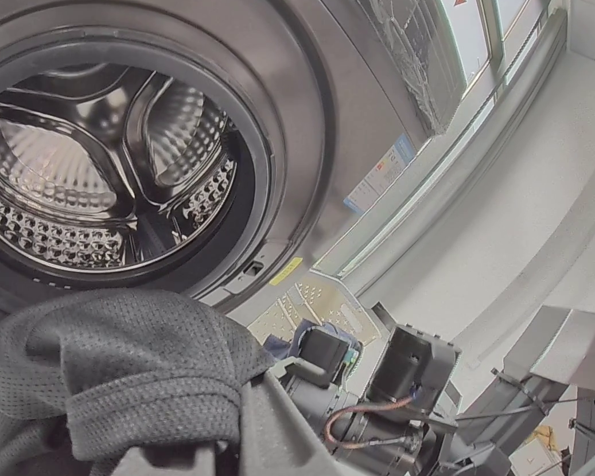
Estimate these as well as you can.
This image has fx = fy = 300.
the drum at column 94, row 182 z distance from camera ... 46 cm
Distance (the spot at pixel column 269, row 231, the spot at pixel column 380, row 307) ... 212 cm
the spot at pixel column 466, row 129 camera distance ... 197 cm
